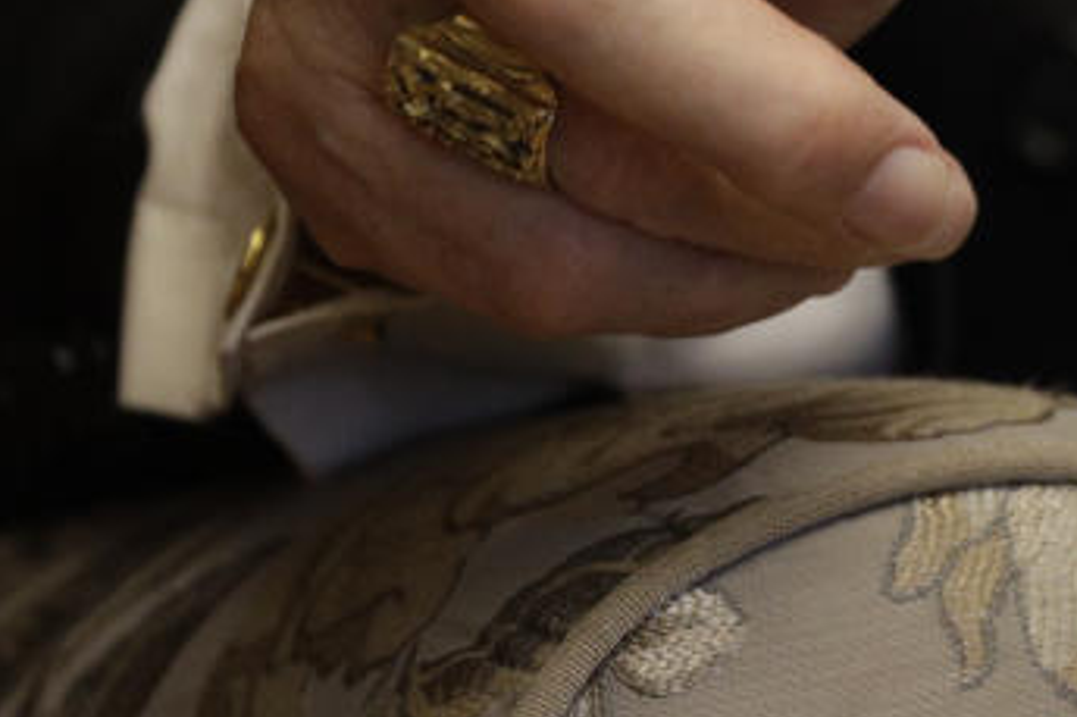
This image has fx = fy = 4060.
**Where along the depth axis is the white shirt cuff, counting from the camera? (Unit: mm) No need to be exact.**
507

